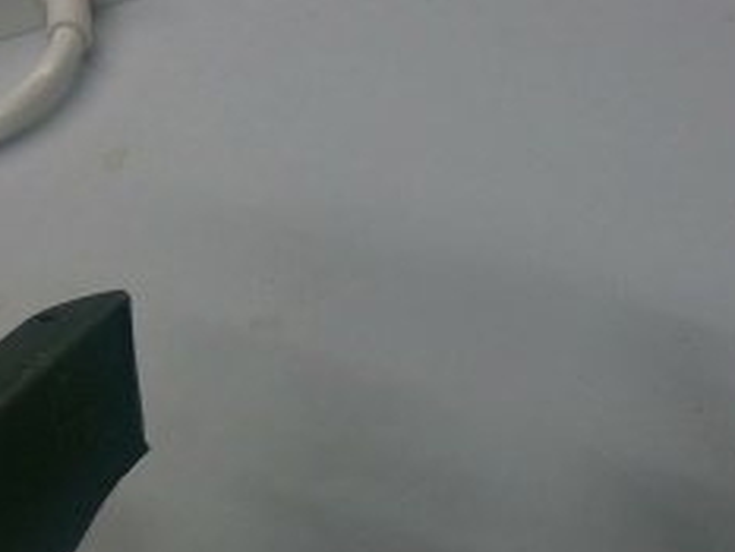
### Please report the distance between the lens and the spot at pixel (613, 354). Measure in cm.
Looks like 12.6cm.

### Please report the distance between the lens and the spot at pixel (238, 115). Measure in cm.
Looks like 16.3cm.

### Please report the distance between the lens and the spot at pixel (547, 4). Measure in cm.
Looks like 17.7cm.

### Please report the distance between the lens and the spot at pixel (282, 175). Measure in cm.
Looks like 15.3cm.

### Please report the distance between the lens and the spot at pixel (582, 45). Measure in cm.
Looks like 16.9cm.

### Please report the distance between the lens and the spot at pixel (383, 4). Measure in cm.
Looks like 18.1cm.

